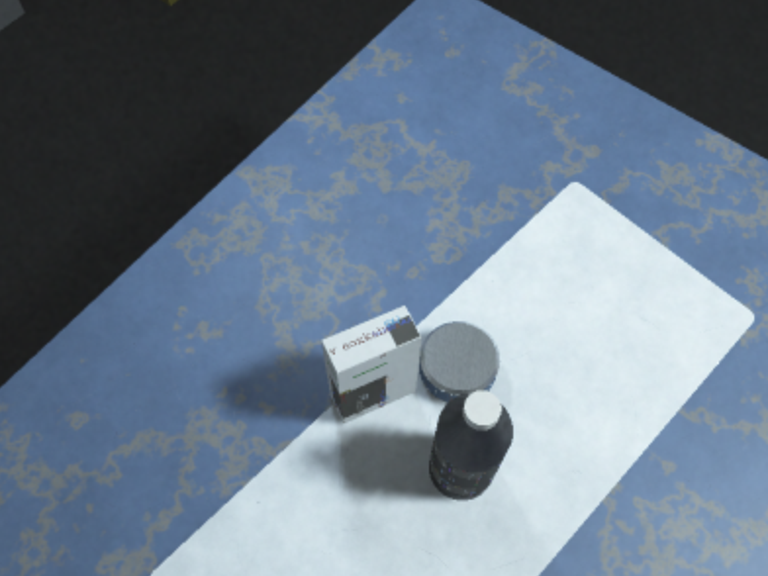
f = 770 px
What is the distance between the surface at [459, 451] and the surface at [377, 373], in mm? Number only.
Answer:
118
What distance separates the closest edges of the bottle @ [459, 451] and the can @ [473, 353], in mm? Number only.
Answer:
34
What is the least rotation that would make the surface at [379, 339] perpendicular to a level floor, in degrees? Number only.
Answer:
89
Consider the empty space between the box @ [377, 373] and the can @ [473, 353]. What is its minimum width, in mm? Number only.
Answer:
11
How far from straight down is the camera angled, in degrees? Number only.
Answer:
28
